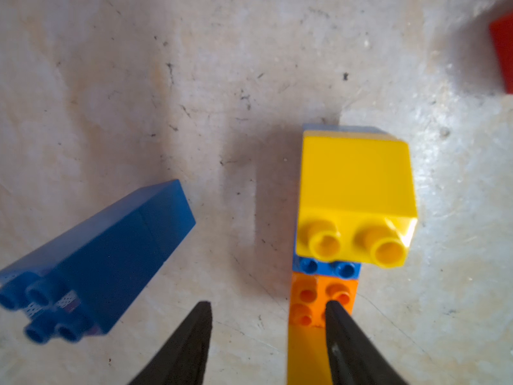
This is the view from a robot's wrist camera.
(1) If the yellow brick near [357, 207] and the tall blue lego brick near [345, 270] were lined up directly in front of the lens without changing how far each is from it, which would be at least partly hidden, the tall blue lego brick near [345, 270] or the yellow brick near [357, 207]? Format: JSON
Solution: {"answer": "the tall blue lego brick"}
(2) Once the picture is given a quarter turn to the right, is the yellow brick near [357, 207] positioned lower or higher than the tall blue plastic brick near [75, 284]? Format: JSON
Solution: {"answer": "lower"}
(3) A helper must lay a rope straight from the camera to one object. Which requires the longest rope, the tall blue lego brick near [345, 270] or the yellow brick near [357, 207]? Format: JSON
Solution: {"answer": "the tall blue lego brick"}
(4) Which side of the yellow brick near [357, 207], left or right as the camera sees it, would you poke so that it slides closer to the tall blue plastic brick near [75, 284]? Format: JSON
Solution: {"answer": "right"}
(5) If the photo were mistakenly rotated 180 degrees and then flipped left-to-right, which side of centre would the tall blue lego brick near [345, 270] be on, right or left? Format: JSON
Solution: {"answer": "right"}
